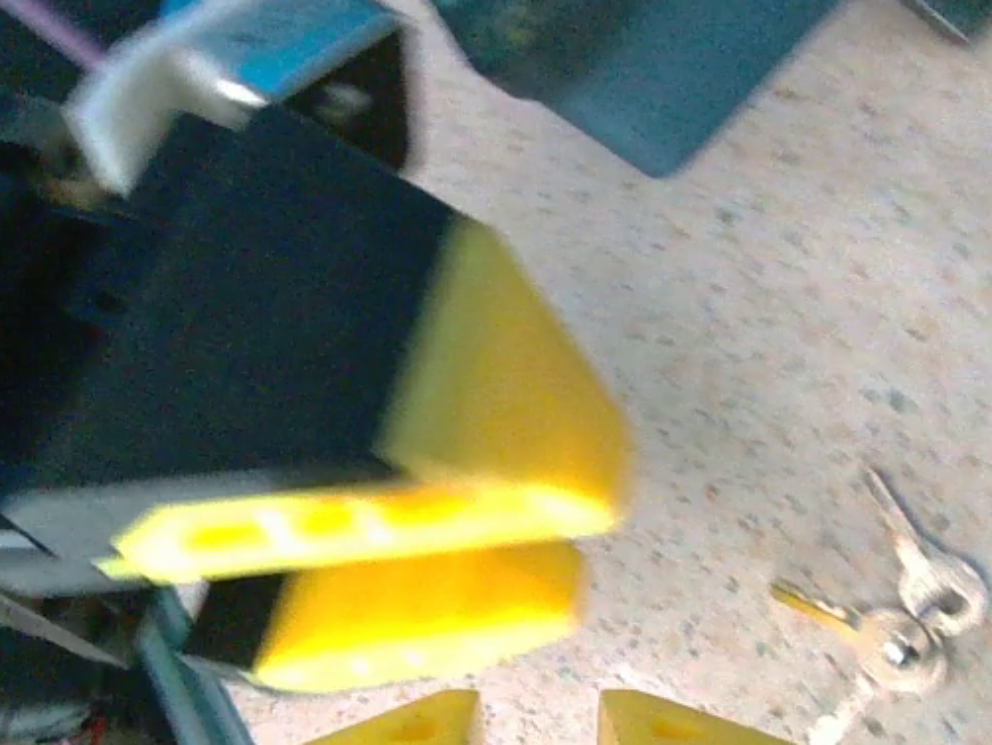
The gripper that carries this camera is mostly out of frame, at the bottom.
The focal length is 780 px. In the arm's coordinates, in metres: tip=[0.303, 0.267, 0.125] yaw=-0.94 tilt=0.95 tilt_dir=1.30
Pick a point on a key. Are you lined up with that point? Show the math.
Key: at (945, 595)
Where the gripper would land if lowered straight down: (864, 676)
Error right in the image ~ 0.019 m
Error up in the image ~ 0.017 m
Image right, in the arm's axes = (cos(yaw), sin(yaw)) = (cos(-0.94), sin(-0.94)) = (0.590, -0.808)
Image up, in the arm's axes = (-sin(yaw), cos(yaw)) = (0.808, 0.590)
Move = error right * image right + error up * image up = 0.019 * (0.590, -0.808) + 0.017 * (0.808, 0.590) = (0.025, -0.005) m
Target = tip + move = (0.303, 0.267) + (0.025, -0.005) = (0.328, 0.262) m
Distance to move = sqrt(0.025**2 + (-0.005)**2) = 0.025 m
Lined up (within 0.02 m)? 0.025 >= 0.02, so no
